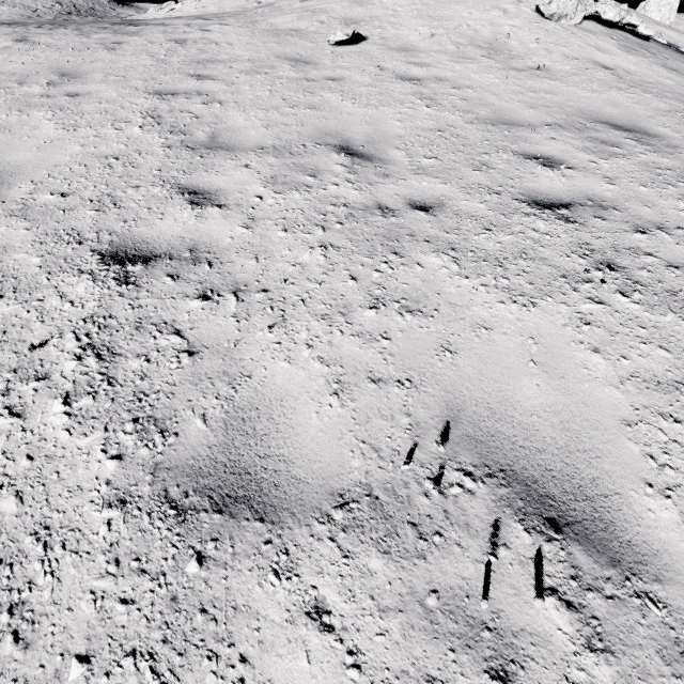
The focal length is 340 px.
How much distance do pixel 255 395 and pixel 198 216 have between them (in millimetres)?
2116

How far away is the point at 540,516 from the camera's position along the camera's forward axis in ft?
5.89

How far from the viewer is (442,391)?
2219mm

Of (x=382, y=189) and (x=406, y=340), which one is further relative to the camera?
(x=382, y=189)

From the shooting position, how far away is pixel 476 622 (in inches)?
60.1

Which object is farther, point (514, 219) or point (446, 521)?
point (514, 219)

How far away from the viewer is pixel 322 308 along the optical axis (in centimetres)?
261

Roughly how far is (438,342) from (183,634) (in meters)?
2.11

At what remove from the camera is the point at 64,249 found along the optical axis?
2.94 metres

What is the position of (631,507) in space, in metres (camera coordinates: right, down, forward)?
(1.55, 0.88, 1.83)

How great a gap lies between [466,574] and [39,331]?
3052 mm

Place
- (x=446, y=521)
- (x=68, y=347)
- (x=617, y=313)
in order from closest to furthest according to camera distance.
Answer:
(x=446, y=521), (x=68, y=347), (x=617, y=313)

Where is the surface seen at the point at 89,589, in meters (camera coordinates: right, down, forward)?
(-1.15, 1.12, 1.55)

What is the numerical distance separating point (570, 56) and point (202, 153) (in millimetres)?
7720

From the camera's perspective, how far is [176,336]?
2.41 metres

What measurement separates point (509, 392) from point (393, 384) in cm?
75

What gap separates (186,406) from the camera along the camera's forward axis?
209cm

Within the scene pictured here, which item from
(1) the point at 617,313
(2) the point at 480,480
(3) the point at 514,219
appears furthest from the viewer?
(3) the point at 514,219

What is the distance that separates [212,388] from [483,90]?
667 cm

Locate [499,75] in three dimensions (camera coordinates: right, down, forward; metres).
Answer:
(2.94, -4.97, 6.37)

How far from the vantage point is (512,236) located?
3.24 meters

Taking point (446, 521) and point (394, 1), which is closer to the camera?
point (446, 521)

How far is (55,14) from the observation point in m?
51.4
